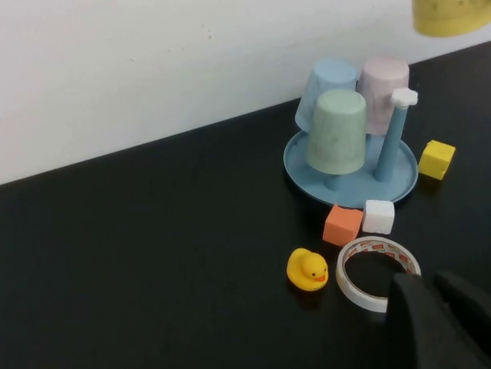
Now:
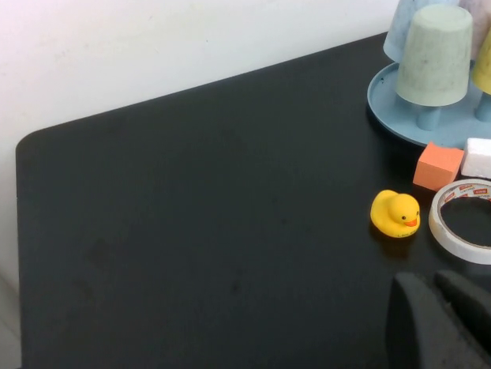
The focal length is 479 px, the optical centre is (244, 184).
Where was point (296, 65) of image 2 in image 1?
[221, 128]
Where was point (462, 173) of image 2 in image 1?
[363, 229]
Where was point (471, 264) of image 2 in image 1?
[371, 312]
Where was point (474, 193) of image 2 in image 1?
[372, 248]
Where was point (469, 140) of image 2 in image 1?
[367, 202]
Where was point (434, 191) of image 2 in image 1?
[340, 247]
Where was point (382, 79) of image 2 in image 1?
[296, 143]
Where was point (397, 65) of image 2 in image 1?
[307, 134]
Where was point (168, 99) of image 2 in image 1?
[101, 160]
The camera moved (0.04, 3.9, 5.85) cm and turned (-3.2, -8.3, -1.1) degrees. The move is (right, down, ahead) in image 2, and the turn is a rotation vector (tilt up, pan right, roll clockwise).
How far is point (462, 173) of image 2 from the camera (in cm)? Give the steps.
Match in image 1: (363, 229)
Lens distortion: small
With the camera's turn undone = (363, 229) rotated by (3.2, 8.3, 1.1) degrees = (439, 207)
Shift in y = 207 - 173 = 34 px
Pixels from centre = 207 - 184 = 23 px
Depth = (focal length * move down - pixels from centre * move ahead) / shift = (479 * 3.9 - 23 * 5.85) / 34 = (1868.1 - 134.55) / 34 = 1733.55 / 34 = 51.0 cm
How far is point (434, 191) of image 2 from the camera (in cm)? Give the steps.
Match in image 1: (340, 247)
Lens distortion: small
With the camera's turn undone = (340, 247) rotated by (3.2, 8.3, 1.1) degrees = (413, 224)
Shift in y = 224 - 191 = 33 px
Pixels from centre = 224 - 184 = 40 px
Depth = (focal length * move down - pixels from centre * move ahead) / shift = (479 * 3.9 - 40 * 5.85) / 33 = (1868.1 - 234) / 33 = 1634.1 / 33 = 49.5 cm
